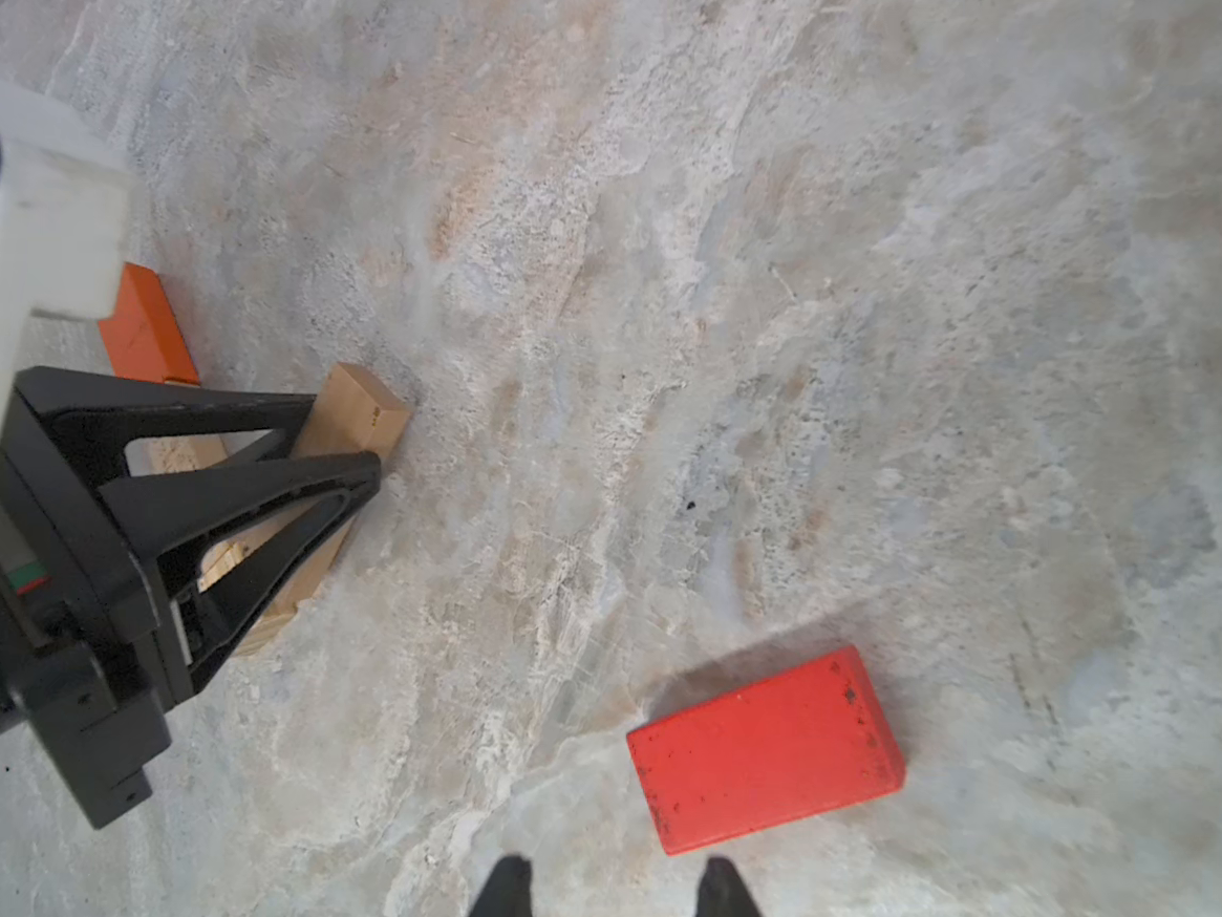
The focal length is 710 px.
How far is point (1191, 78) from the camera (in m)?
0.15
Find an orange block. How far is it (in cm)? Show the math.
Pixel: (144, 335)
Edges: (105, 347), (175, 319)
Apparent size = √((175 - 105)² + (347 - 319)²) = 75 px
Real size ≈ 3.2 cm
Distance = focal length · real size / apparent size = 710 · 3.2 / 75 = 30.3 cm
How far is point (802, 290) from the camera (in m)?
0.18
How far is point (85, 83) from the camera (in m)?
0.35
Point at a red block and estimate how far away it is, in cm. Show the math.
Pixel: (787, 750)
Edges: (650, 806), (882, 714)
Apparent size = √((882 - 650)² + (806 - 714)²) = 250 px
Real size ≈ 6.2 cm
Distance = focal length · real size / apparent size = 710 · 6.2 / 250 = 17.6 cm
